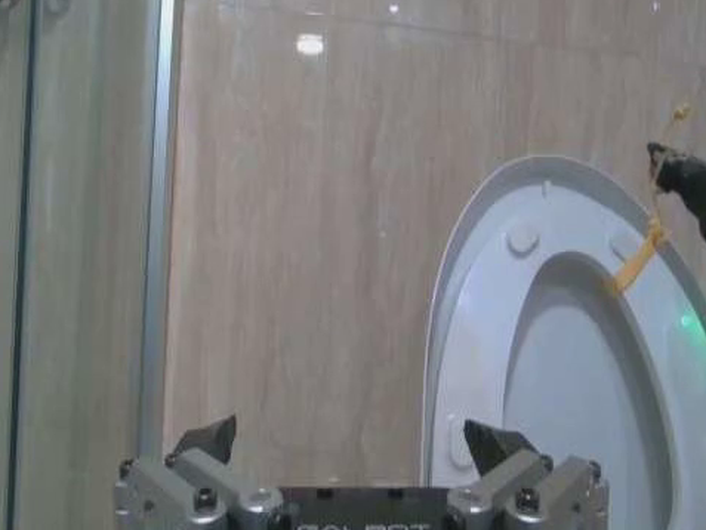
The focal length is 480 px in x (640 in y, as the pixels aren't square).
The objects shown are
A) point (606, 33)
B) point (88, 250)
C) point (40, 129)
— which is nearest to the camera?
point (40, 129)

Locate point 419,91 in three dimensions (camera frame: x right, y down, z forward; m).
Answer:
(0.119, -0.240, 0.889)

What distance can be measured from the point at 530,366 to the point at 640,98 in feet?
1.806

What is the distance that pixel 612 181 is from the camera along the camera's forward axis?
26.24 inches

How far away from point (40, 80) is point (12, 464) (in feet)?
0.961

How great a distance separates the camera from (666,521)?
22.34 inches

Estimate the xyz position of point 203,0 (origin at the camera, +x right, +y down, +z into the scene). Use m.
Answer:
(-0.273, -0.358, 0.854)

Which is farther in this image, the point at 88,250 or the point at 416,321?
the point at 416,321

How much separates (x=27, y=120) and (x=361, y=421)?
0.601m

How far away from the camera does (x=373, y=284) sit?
0.860m

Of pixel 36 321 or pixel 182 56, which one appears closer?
pixel 36 321

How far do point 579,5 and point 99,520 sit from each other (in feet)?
3.509

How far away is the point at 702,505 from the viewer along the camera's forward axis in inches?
21.41

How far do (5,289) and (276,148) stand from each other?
498 millimetres

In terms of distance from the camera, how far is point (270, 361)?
826 millimetres

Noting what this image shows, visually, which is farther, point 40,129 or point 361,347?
point 361,347

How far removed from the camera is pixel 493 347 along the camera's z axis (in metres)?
0.579

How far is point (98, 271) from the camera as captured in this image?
647 mm

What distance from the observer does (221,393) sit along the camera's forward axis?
2.661ft

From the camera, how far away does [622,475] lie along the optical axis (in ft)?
2.002

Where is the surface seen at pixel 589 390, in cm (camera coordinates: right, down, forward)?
(30.7, 12.3, 63.0)

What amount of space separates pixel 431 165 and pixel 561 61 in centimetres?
29.2

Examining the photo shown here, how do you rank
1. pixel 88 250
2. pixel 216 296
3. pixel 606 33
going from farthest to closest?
pixel 606 33 > pixel 216 296 > pixel 88 250
